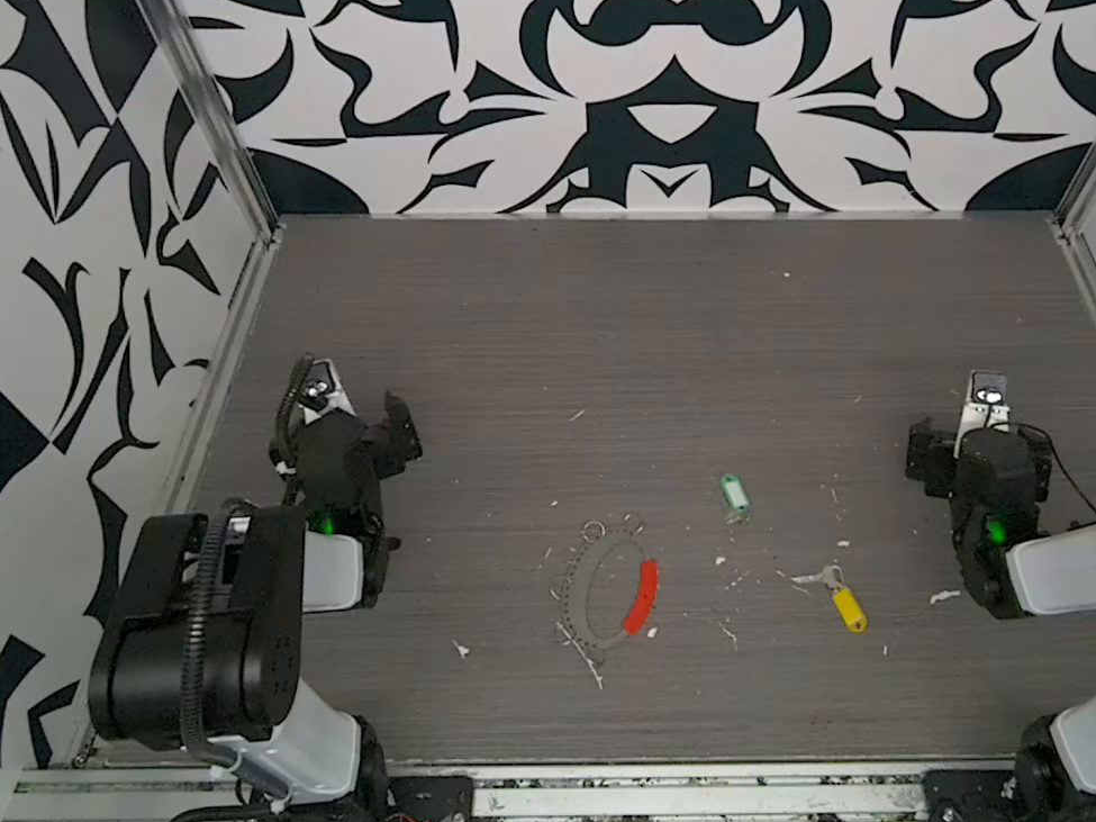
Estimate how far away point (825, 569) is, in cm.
90.1
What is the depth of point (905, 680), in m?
0.84
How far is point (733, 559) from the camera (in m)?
0.91
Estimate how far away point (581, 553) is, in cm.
90.9
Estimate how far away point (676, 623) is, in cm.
86.7
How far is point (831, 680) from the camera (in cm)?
83.4
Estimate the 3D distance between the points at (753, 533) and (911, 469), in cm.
18.4
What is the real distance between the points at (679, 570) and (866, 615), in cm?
19.3
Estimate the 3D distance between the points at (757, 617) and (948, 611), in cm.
19.5
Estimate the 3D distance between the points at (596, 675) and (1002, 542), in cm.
40.2
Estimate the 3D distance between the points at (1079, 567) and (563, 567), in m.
0.50
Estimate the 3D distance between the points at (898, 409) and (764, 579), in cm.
27.6
